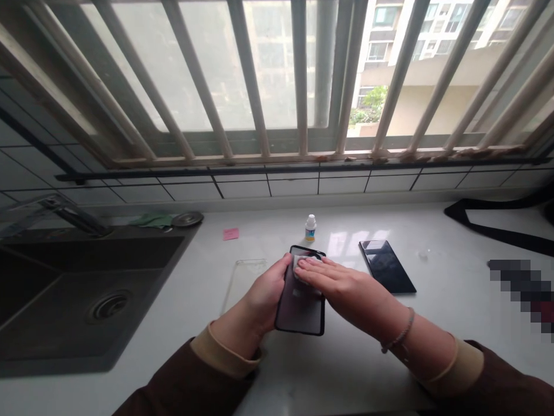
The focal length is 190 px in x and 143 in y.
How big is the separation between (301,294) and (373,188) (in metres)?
0.456

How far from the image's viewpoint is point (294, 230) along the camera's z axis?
0.749m

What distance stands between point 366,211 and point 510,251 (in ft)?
1.133

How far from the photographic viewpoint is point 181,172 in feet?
1.839

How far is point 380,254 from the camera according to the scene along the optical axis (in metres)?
0.413

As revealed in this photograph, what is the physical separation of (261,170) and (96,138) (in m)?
0.395

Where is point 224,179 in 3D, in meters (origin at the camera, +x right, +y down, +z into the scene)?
(-0.144, -0.109, 0.566)

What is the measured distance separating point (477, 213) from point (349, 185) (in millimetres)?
373

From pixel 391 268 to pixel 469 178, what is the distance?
1.612 ft

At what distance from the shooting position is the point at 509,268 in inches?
12.75

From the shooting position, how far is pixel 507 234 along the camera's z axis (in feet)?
1.350

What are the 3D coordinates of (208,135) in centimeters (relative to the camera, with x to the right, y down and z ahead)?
(-16.3, -23.5, 48.9)

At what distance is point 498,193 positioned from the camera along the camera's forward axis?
524 millimetres

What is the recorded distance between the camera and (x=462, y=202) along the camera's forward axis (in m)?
0.543

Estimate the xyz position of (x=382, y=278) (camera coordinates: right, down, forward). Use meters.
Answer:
(0.223, 0.196, 0.365)

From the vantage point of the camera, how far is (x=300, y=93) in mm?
392

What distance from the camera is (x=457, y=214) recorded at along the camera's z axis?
1.664 feet

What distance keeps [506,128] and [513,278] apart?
0.491 meters
